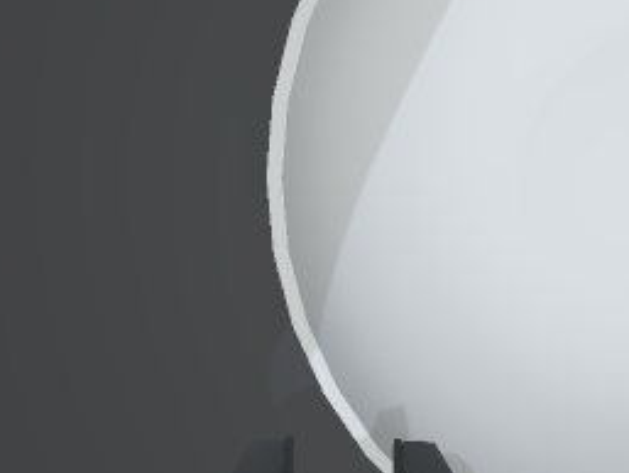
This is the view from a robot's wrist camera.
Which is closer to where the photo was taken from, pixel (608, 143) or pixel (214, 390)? pixel (608, 143)
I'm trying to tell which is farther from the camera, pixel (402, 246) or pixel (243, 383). pixel (243, 383)
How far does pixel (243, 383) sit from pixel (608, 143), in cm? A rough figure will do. 11 centimeters
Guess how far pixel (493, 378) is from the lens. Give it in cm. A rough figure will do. 16 centimeters
